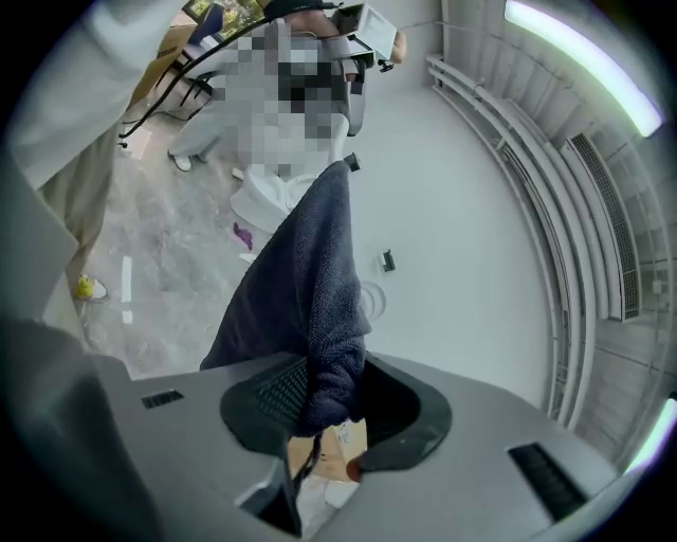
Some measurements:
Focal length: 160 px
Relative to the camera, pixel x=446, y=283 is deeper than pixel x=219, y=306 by 10 inches.
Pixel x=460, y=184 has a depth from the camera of 46 inches.
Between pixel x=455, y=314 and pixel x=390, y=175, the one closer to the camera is pixel x=455, y=314.
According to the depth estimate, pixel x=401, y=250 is 52 inches from the camera.
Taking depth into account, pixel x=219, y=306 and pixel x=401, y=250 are 57 inches apart.
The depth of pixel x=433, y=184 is 49 inches.
